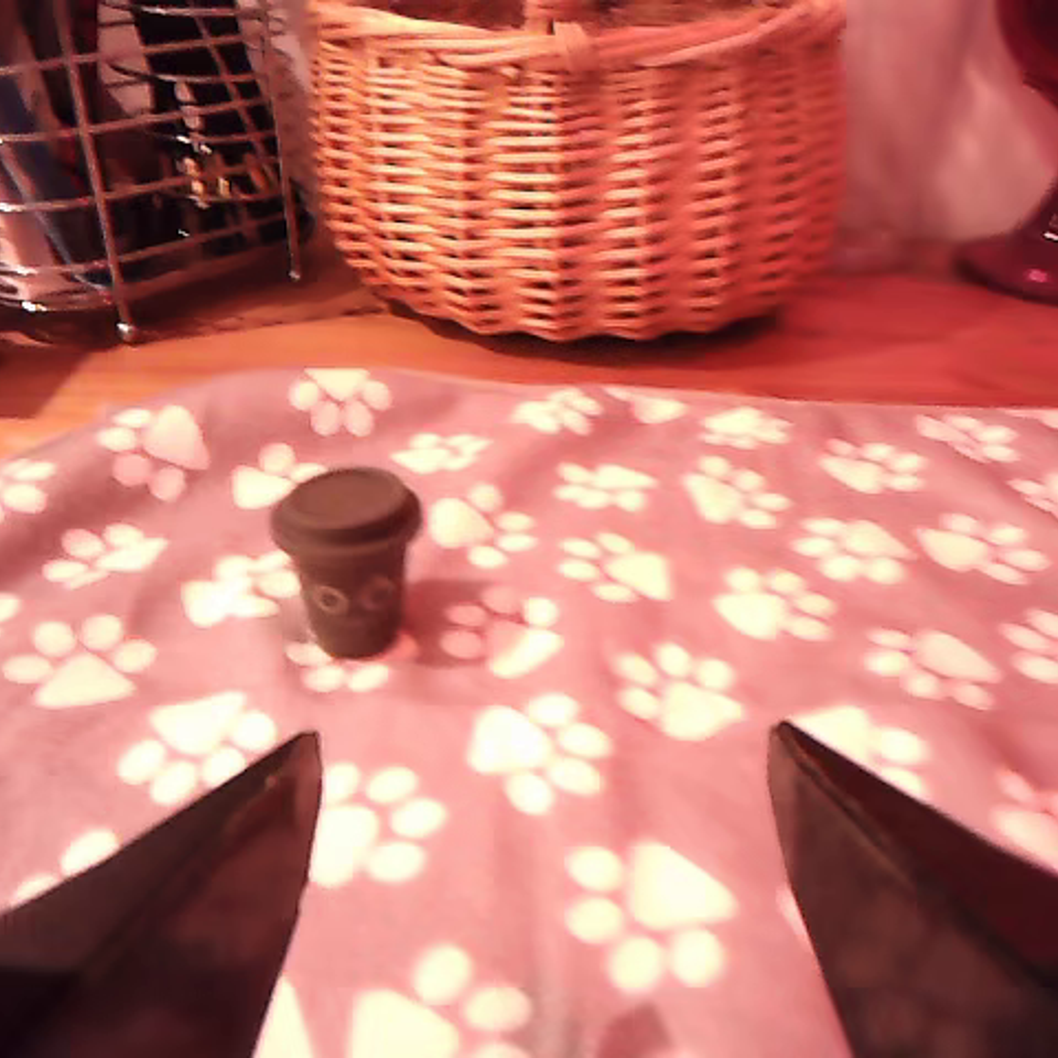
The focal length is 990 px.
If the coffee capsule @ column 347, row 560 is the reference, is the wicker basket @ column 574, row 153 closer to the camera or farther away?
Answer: farther
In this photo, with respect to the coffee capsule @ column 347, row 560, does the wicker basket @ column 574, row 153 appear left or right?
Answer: right
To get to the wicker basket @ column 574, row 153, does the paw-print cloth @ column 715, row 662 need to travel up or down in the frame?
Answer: up
